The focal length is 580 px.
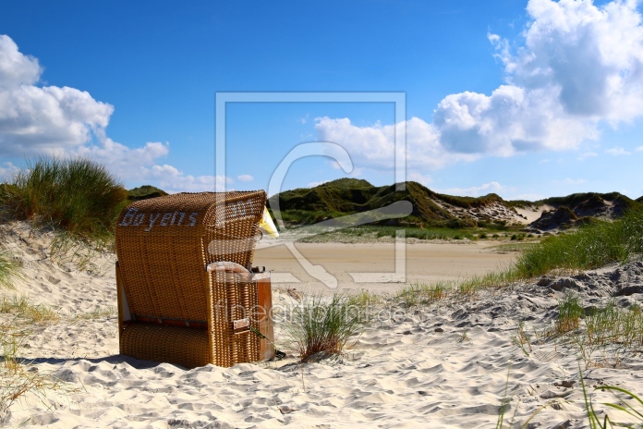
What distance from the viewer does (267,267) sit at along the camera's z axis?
45.4 feet

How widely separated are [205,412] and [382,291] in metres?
6.28

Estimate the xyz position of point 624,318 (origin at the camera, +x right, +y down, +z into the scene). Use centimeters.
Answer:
(266, 91, 516)

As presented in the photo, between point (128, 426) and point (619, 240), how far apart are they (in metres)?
8.38

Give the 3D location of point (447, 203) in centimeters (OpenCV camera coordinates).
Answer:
(879, -74, 4076)

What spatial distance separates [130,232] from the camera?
215 inches

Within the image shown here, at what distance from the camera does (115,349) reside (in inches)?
244

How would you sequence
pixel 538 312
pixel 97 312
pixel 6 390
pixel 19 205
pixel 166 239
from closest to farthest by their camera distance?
pixel 6 390 < pixel 166 239 < pixel 538 312 < pixel 97 312 < pixel 19 205

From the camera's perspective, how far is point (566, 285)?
7468 mm

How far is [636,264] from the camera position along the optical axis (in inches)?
306

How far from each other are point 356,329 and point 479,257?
38.3ft

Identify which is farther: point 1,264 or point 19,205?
point 19,205

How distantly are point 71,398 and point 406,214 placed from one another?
1266 inches

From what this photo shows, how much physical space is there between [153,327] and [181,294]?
547 millimetres

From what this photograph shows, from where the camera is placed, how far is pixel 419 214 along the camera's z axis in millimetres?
36564

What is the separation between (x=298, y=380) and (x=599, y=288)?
4.27m

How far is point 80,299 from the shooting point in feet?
29.5

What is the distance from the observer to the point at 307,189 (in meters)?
44.0

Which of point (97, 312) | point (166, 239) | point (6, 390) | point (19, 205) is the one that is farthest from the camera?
point (19, 205)

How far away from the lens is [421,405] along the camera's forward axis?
12.5 ft

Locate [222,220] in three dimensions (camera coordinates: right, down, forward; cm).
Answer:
(-89, 5, 518)

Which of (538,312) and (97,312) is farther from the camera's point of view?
(97,312)

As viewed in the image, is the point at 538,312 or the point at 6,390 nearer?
the point at 6,390
